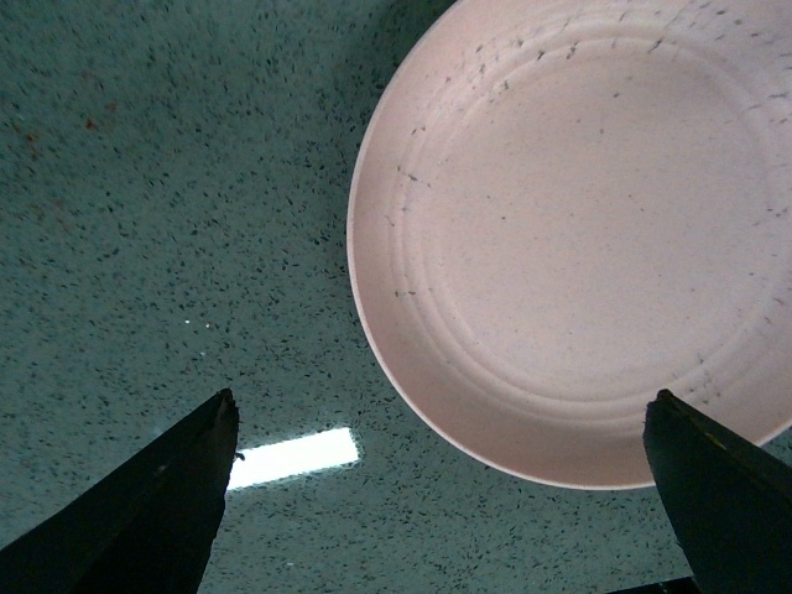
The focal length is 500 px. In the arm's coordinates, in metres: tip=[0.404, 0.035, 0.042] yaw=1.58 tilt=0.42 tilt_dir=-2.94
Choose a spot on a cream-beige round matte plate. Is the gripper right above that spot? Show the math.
Cream-beige round matte plate: pixel (571, 228)
Going straight down, the gripper lands at: (434, 321)
Error right in the image ≈ 0.059 m
Error up in the image ≈ 0.044 m
Image right, in the arm's axes = (cos(yaw), sin(yaw)) = (cos(1.58), sin(1.58)) = (-0.009, 1.000)
Image up, in the arm's axes = (-sin(yaw), cos(yaw)) = (-1.000, -0.009)
Move = error right × image right + error up × image up = 0.059 × (-0.009, 1.000) + 0.044 × (-1.000, -0.009) = (-0.045, 0.059) m
Target = tip + move = (0.404, 0.035) + (-0.045, 0.059) = (0.359, 0.094) m
Length of the move = √((-0.045)² + 0.059²) = 0.074 m
Lined up (within 0.02 m)? 0.074 ≥ 0.02, so no
